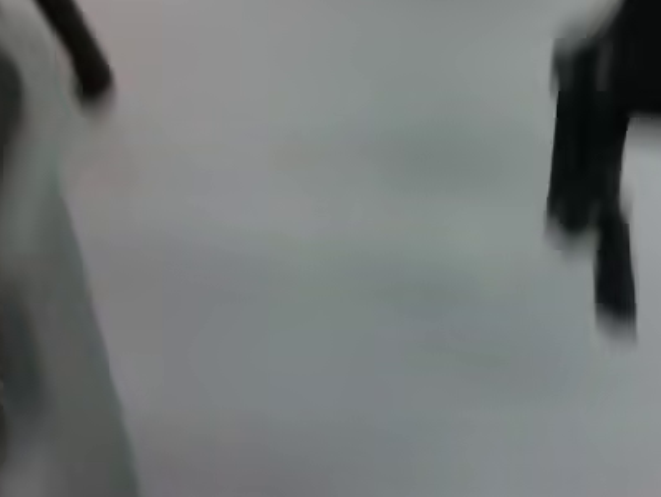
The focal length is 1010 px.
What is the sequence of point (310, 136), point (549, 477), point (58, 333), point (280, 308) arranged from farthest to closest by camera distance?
point (310, 136) > point (280, 308) > point (549, 477) > point (58, 333)

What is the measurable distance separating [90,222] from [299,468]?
141mm

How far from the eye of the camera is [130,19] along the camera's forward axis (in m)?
0.490

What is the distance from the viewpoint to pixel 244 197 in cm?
42.1

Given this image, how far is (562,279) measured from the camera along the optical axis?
1.277 ft

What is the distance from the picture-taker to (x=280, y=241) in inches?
16.03

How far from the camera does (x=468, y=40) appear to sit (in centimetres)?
47.1

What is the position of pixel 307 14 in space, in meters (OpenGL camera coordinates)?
(-0.011, 0.112, -0.487)

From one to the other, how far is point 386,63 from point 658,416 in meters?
0.203

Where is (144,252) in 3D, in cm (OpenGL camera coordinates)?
(-7.4, -0.2, -40.6)

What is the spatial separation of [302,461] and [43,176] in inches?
6.70

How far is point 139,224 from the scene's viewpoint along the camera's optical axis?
415 millimetres

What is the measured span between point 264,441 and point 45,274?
15.8cm

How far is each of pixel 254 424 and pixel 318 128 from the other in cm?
14.5

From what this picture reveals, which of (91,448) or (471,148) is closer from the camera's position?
(91,448)

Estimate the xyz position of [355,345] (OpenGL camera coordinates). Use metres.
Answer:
(0.009, -0.036, -0.376)

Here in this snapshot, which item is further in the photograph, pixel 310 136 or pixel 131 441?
pixel 310 136

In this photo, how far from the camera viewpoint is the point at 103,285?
1.303 feet

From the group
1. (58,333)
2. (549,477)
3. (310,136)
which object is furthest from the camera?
(310,136)

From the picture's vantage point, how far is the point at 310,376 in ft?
1.209

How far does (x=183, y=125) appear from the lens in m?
0.448

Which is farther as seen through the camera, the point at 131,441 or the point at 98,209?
the point at 98,209

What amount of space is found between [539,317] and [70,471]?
0.660ft
